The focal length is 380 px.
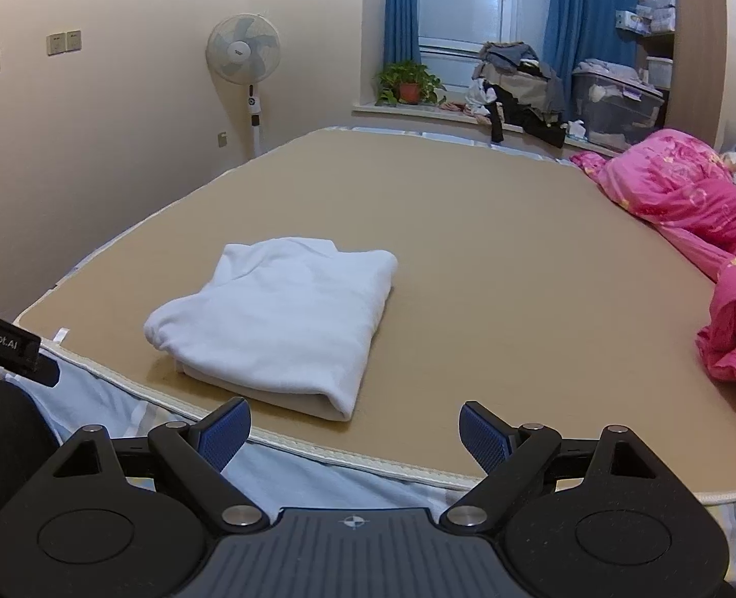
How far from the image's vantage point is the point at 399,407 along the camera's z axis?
410 millimetres

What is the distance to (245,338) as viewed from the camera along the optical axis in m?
0.421

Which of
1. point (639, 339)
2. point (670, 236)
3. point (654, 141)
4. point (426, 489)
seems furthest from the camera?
point (654, 141)

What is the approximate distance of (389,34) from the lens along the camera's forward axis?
7.602 feet

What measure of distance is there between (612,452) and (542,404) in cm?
40.0

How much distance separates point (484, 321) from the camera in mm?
548

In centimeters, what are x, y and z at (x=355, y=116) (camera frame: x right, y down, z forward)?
(-7.0, -116.1, 224.8)

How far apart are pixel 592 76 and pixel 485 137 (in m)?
0.903

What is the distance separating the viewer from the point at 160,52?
1481mm

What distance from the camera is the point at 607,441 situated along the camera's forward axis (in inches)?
2.96

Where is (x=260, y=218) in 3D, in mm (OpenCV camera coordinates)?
(-235, -179, 814)

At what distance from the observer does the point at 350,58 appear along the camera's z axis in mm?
2011

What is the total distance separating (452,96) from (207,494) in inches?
111.85

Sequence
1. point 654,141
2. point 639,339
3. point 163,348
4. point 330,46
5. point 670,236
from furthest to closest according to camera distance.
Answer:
point 330,46, point 654,141, point 670,236, point 639,339, point 163,348

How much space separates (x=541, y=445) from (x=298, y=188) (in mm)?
984

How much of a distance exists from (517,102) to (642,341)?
2.103 m

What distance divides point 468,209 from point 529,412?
24.55 inches

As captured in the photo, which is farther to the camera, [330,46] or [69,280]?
[330,46]

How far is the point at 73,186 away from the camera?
1.276 meters

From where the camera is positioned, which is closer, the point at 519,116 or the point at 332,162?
the point at 332,162

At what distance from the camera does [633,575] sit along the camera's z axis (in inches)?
1.36

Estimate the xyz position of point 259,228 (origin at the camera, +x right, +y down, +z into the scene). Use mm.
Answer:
(-223, -147, 768)
